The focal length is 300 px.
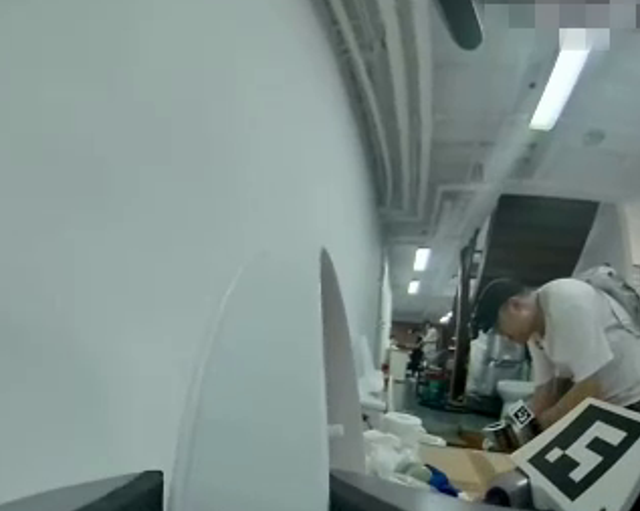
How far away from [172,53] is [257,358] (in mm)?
511

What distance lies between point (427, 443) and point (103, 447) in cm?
94.7

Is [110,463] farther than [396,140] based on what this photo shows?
No

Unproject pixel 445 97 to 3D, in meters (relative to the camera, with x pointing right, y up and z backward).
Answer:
(0.990, 1.223, -2.367)

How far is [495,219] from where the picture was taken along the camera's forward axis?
355.7cm

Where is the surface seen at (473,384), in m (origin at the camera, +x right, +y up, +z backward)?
(2.005, -1.515, -3.611)

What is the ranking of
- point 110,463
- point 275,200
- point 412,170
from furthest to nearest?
point 412,170
point 275,200
point 110,463

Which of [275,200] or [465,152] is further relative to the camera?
[465,152]

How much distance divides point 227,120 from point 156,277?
1.149 ft

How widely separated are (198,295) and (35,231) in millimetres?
269

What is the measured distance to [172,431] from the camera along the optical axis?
35.7cm

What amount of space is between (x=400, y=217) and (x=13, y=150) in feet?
12.445

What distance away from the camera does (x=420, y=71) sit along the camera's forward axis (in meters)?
1.792

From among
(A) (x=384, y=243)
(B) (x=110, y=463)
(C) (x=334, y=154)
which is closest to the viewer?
(B) (x=110, y=463)

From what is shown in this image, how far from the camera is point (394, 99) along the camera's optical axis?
2.039m

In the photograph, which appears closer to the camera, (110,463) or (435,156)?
(110,463)

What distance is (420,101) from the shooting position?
2033 millimetres

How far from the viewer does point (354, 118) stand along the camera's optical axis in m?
2.143

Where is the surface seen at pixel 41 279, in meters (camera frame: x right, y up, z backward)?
(-0.250, -0.009, -0.206)

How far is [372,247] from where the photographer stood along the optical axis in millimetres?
3025

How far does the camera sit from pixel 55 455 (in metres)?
0.182

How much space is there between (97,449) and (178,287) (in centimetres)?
24.3

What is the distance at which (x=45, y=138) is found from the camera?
0.218m
